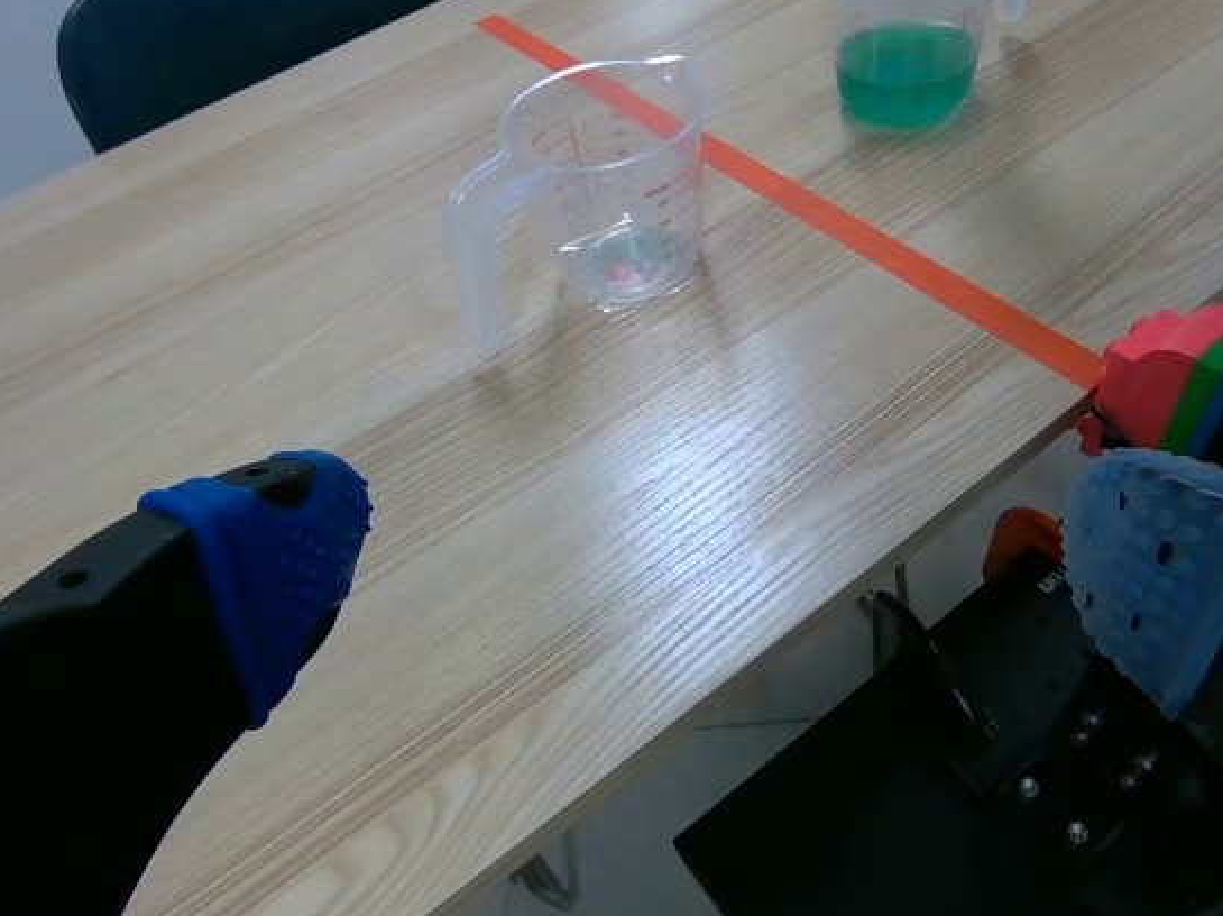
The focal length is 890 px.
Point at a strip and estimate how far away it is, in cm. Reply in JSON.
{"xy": [1015, 326], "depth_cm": 38.7}
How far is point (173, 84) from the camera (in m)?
0.65
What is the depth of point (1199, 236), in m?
0.41
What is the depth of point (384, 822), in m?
0.29
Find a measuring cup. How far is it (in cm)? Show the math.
Position in the image: (607, 185)
Opposite edges: (449, 238), (698, 155)
Size in pixels = √((698 - 449)² + (238 - 155)²) = 262 px
Actual size ≈ 11.4 cm
Distance = focal length · actual size / size in pixels = 890 · 11.4 / 262 = 38.7 cm
